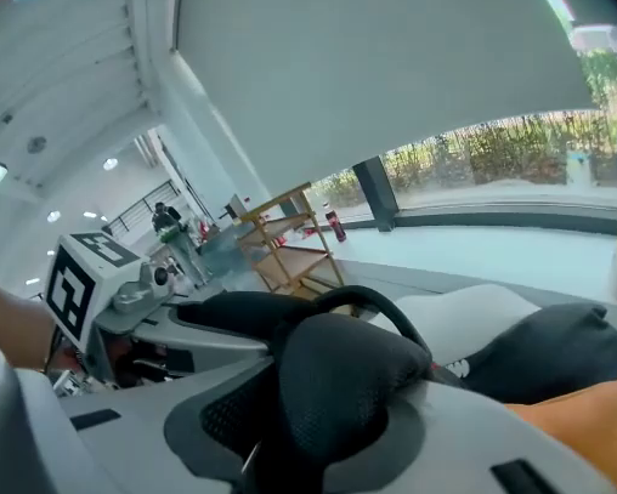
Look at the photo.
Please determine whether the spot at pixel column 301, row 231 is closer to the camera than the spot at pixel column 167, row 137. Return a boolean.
True
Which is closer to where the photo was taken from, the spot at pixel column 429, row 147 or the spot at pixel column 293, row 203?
spot at pixel column 429, row 147
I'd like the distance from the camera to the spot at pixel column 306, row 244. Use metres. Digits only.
1.52
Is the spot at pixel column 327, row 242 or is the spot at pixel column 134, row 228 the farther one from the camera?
spot at pixel column 134, row 228
